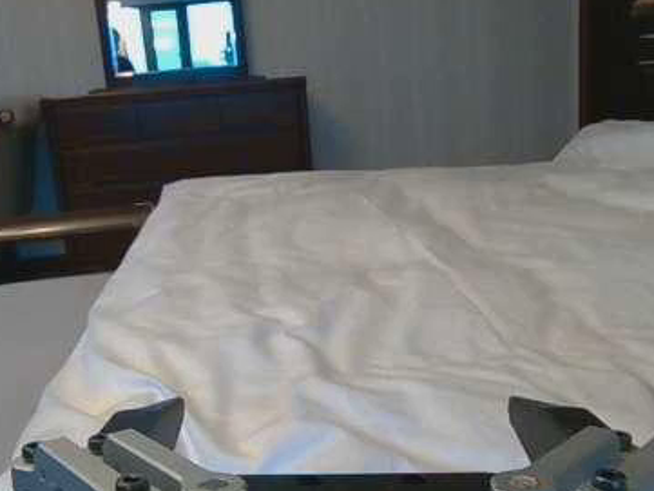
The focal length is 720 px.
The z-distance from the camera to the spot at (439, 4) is 12.2 feet.
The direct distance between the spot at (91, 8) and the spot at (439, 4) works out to 5.7 feet.
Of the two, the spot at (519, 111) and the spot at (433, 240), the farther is the spot at (519, 111).
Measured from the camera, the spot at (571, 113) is 13.0 feet away.
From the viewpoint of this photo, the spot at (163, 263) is 3.4 feet away.
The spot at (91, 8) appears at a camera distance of 11.3 feet.
